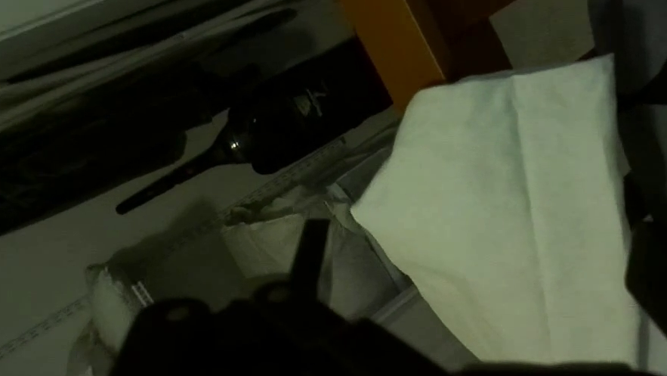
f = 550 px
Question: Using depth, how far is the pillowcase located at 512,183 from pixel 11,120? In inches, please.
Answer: 54.2

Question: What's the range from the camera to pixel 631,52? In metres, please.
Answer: 0.337

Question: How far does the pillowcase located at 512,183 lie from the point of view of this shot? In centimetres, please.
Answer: 29.5

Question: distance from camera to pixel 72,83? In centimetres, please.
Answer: 141.4

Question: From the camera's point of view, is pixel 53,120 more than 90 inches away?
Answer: nope

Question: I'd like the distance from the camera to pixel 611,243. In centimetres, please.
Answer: 28.1

